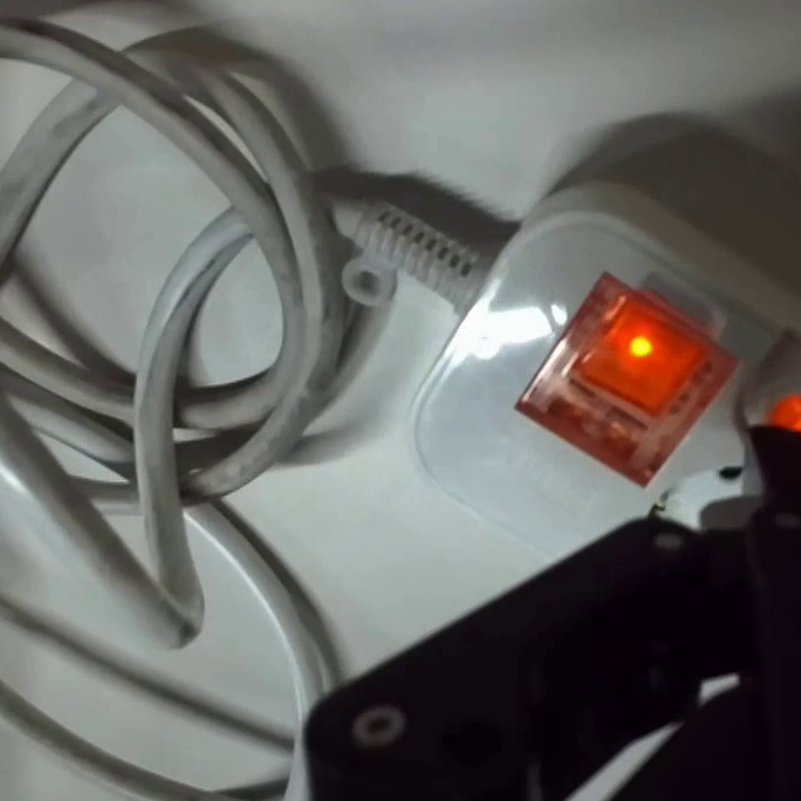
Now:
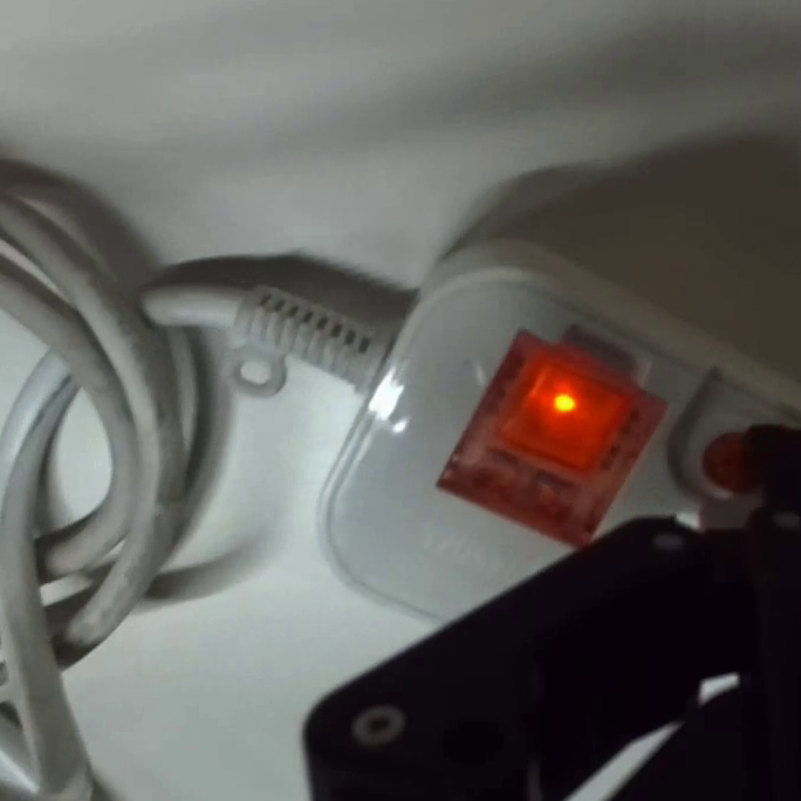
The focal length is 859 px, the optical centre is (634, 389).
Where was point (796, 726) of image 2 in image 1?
on the gripper
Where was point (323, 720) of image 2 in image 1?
on the gripper
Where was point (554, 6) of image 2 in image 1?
out of view
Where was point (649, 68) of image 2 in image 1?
out of view
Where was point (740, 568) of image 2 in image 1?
on the gripper
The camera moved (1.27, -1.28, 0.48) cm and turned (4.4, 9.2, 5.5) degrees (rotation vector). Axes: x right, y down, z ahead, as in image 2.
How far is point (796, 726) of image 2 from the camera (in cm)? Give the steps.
Same point in image 1: it moves with the camera, so can't triangulate
Depth by eye ≈ 7.7 cm
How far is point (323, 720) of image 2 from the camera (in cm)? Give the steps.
Same point in image 1: it moves with the camera, so can't triangulate
Depth by eye ≈ 8.5 cm
